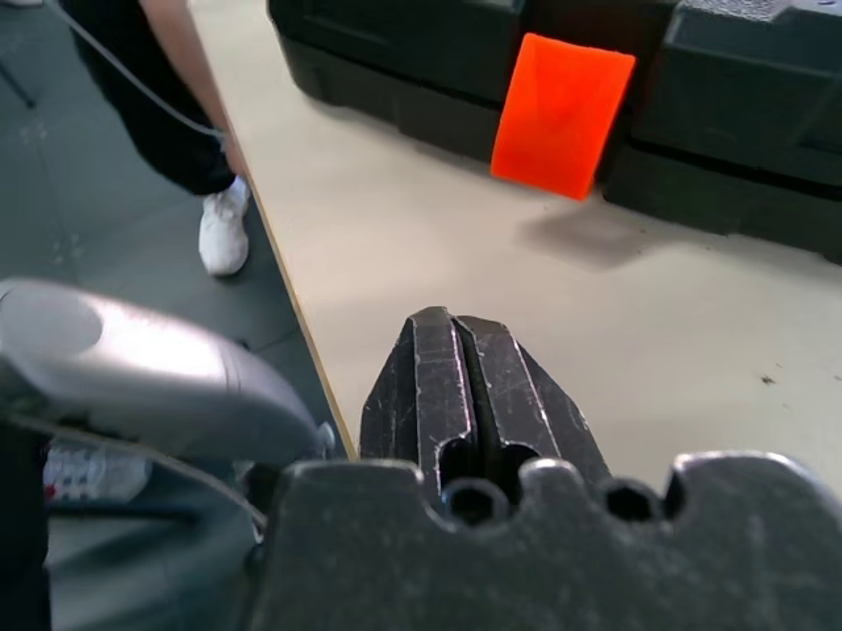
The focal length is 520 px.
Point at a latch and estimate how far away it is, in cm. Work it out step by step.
Location: (562, 112)
Opposite edges: (540, 188), (580, 46)
Span in pixels = sqrt((580 - 540)**2 + (188 - 46)**2) = 148 px
Physical span ~ 3.9 cm
Depth = focal length * physical span / span in pixels = 520 * 3.9 / 148 = 13.7 cm
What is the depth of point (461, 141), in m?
0.192
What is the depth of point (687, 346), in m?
0.158
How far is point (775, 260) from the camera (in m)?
0.167
